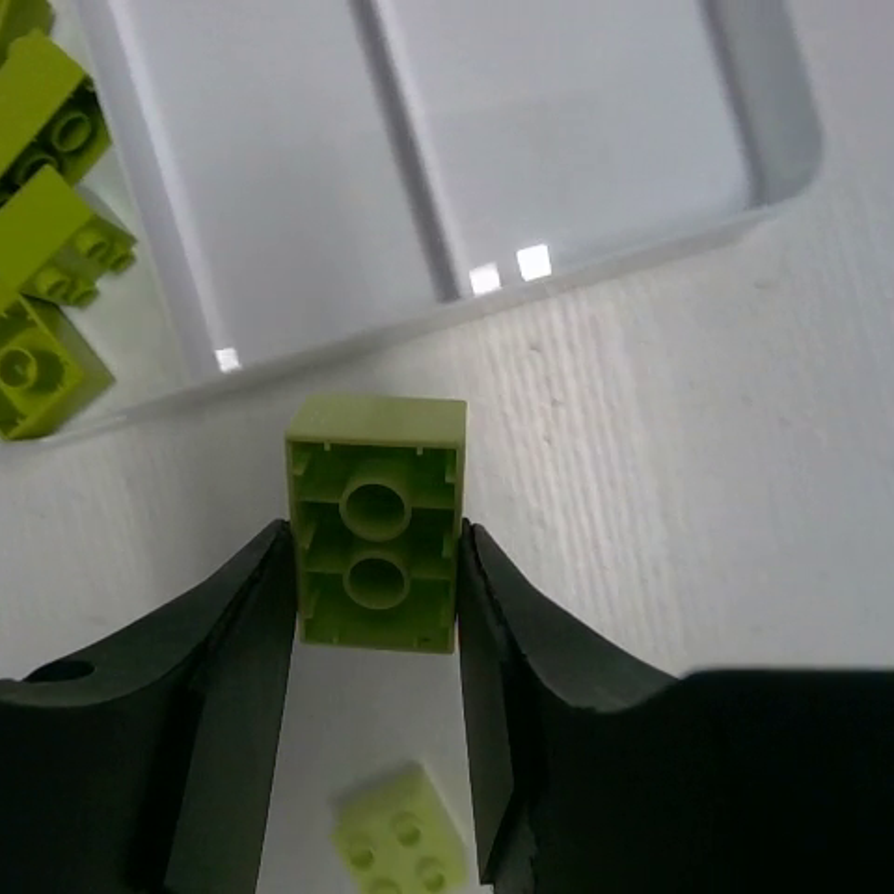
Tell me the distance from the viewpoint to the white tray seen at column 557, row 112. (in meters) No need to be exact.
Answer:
0.23 m
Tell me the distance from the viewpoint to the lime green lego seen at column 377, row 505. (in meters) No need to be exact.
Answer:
0.13 m
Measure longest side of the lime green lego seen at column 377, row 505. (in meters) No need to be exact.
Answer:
0.05 m
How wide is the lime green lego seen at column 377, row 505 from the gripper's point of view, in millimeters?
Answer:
31 mm
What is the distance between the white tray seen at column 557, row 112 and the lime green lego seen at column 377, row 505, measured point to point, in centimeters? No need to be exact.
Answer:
16 cm
